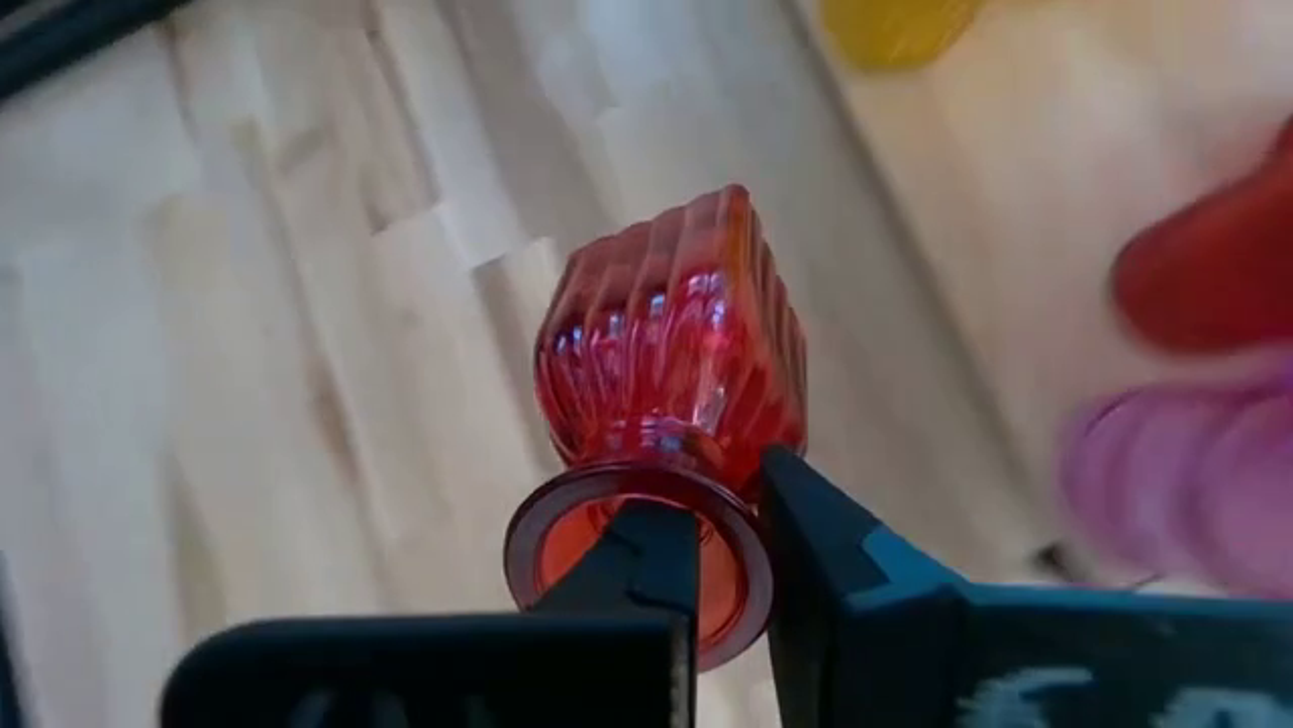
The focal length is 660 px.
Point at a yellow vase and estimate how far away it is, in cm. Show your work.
Location: (891, 33)
Edges: (829, 34), (960, 34)
Apparent size = 960 - 829 = 131 px
Actual size: about 4.9 cm
Distance from the camera = focal length * actual size / apparent size = 660 * 4.9 / 131 = 24.7 cm
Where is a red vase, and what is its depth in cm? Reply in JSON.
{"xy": [671, 340], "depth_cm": 10.9}
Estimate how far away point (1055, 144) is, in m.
0.244
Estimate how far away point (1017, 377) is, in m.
0.239
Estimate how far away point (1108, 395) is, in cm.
23.3
